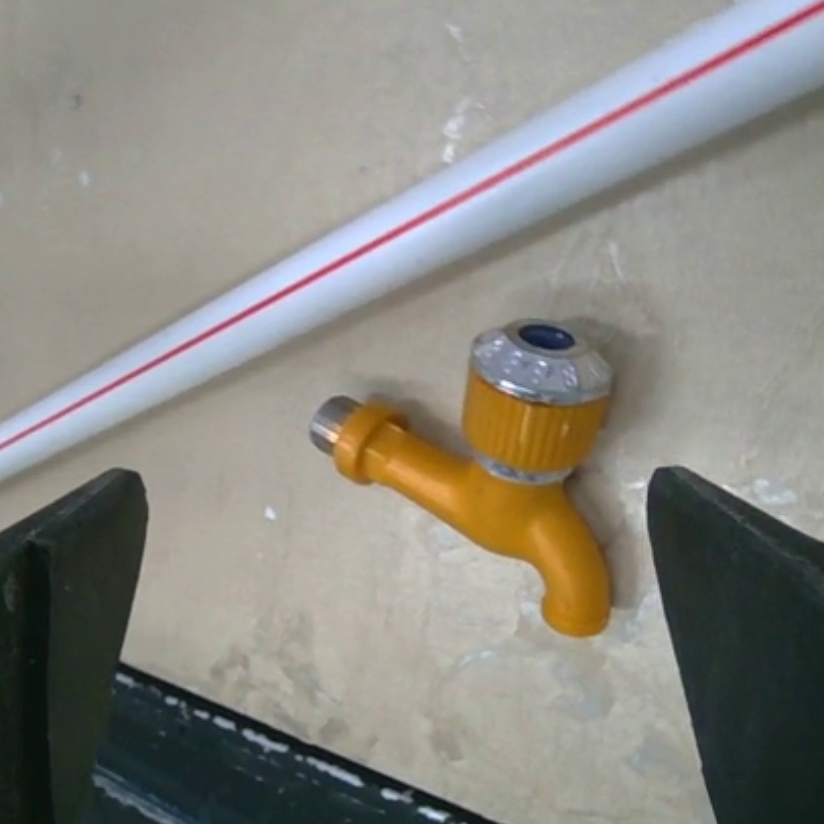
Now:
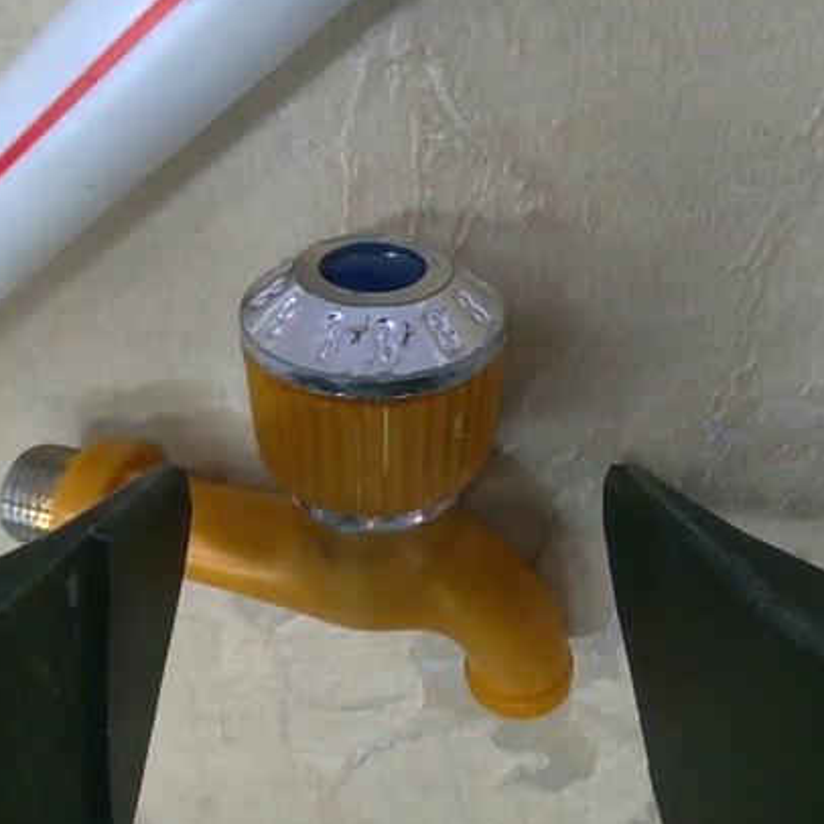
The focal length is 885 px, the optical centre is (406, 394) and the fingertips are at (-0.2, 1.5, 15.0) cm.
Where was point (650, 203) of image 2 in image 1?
[713, 346]
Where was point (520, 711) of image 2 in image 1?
[573, 630]
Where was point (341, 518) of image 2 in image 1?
[493, 465]
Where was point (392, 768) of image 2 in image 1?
[483, 675]
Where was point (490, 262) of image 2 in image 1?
[618, 356]
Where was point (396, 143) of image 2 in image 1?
[584, 279]
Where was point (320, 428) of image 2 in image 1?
[494, 409]
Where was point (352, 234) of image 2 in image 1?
[547, 320]
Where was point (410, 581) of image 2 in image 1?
[524, 522]
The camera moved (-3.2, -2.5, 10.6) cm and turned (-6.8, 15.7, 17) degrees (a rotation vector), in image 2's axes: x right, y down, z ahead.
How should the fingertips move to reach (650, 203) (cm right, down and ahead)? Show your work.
In image 1: (713, 346)
Lens distortion: small
Corrected for the turn = (713, 346) rotated by (6.8, -15.7, -17) degrees = (424, 195)
Shift in x = 424 - 650 = -226 px
Pixels from centre = 424 - 406 = 18 px
Depth = (focal length * move right - pixels from centre * move ahead) / shift = (885 * (-3.2) - 18 * 10.6) / (-226) = (-2832 - 190.8) / (-226) = -3022.8 / (-226) = 13.4 cm
Right of the camera = (x - centre x) * depth / focal length = (650 - 406) * 13.4 / 885 = 3.7 cm
Down from the camera = (y - centre y) * depth / focal length = (203 - 394) * 13.4 / 885 = -2.9 cm
Offset = (right, down, depth) - fingertips = (3.7, -2.9, 13.4) - (-0.2, 1.5, 15.0) = (3.9, -4.4, -1.6) cm
Between the fingers? no
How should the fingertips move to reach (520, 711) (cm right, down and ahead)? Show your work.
In image 1: (573, 630)
Lens distortion: small
Corrected for the turn = (573, 630) rotated by (6.8, -15.7, -17) degrees = (374, 496)
Shift in y = 496 - 711 = -215 px
Pixels from centre = 496 - 394 = 102 px
Depth = (focal length * move down - pixels from centre * move ahead) / shift = (885 * (-2.5) - 102 * 10.6) / (-215) = (-2212.5 - 1081.2) / (-215) = -3293.7 / (-215) = 15.3 cm
Right of the camera = (x - centre x) * depth / focal length = (520 - 406) * 15.3 / 885 = 2.0 cm
Down from the camera = (y - centre y) * depth / focal length = (711 - 394) * 15.3 / 885 = 5.5 cm
Offset = (right, down, depth) - fingertips = (2.0, 5.5, 15.3) - (-0.2, 1.5, 15.0) = (2.2, 4.0, 0.3) cm
Between the fingers? no
